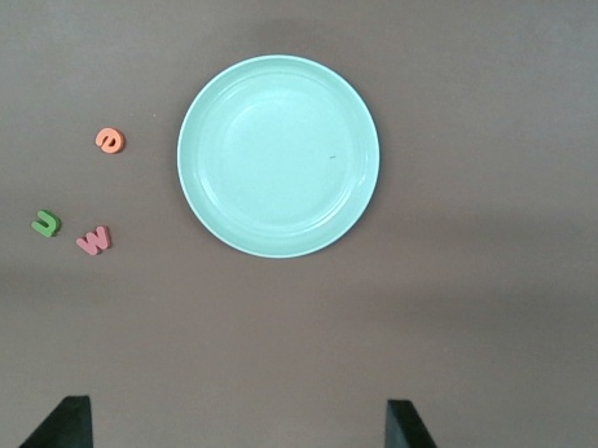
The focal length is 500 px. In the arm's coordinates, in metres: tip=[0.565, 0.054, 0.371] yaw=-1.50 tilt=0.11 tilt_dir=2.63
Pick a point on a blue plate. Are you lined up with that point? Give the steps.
Blue plate: at (280, 145)
Where the gripper would land: (284, 212)
Error right in the image ~ -0.003 m
Error up in the image ~ 0.069 m
Image right, in the arm's axes = (cos(yaw), sin(yaw)) = (cos(-1.50), sin(-1.50)) = (0.071, -0.997)
Image up, in the arm's axes = (-sin(yaw), cos(yaw)) = (0.997, 0.071)
Move = error right * image right + error up * image up = -0.003 * (0.071, -0.997) + 0.069 * (0.997, 0.071) = (0.069, 0.008) m
Goal = tip + move = (0.565, 0.054) + (0.069, 0.008) = (0.634, 0.062) m
Distance to move = sqrt(0.069**2 + 0.008**2) = 0.069 m
Lined up (within 0.02 m)? 0.069 >= 0.02, so no
